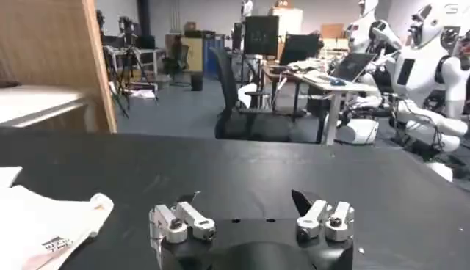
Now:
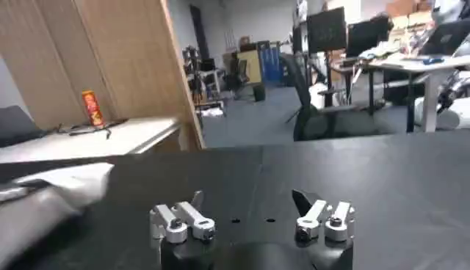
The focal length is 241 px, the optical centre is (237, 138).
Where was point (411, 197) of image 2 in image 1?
[261, 201]
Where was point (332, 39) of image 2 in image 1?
[265, 44]
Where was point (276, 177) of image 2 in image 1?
[153, 170]
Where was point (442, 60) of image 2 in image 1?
[344, 84]
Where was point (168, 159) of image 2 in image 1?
[46, 138]
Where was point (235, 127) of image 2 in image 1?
[164, 113]
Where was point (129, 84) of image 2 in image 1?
[29, 43]
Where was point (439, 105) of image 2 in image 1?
[339, 121]
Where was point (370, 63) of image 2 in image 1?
[294, 74]
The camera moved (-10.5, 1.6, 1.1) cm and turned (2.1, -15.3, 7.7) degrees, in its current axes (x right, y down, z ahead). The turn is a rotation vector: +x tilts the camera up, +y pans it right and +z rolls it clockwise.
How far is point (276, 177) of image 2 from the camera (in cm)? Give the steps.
Same point in image 1: (153, 170)
Lens distortion: small
Without the rotation = (153, 170) rotated by (-2.1, 15.3, -7.7) degrees = (225, 183)
Disparity in x = 225 - 276 = -51 px
Pixels from centre = 225 - 237 = -12 px
Depth = (focal length · move right - pixels from centre · move ahead) / disparity = (241 · (-10.5) - (-12) · 1.1) / (-51) = (-2530.5 - (-13.2)) / (-51) = -2517.3 / (-51) = 49.4 cm
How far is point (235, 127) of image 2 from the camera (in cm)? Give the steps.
Same point in image 1: (164, 113)
Lens distortion: small
Without the rotation = (164, 113) rotated by (-2.1, 15.3, -7.7) degrees = (228, 128)
Disparity in x = 228 - 235 = -7 px, too small to triangulate
Depth ≈ 387.3 cm
